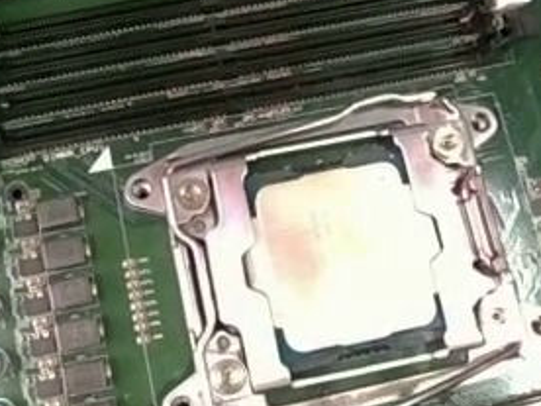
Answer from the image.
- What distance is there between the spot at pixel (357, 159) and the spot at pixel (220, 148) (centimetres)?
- 4 centimetres
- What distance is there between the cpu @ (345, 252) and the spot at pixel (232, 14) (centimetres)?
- 7 centimetres
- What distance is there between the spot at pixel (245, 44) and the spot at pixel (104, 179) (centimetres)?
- 5 centimetres
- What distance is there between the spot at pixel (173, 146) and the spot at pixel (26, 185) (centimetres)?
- 4 centimetres
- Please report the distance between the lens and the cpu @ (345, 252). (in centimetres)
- 20 centimetres
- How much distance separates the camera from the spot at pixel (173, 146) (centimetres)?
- 21 centimetres
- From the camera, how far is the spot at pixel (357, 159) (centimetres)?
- 21 centimetres
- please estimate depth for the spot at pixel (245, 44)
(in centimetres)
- 21 centimetres
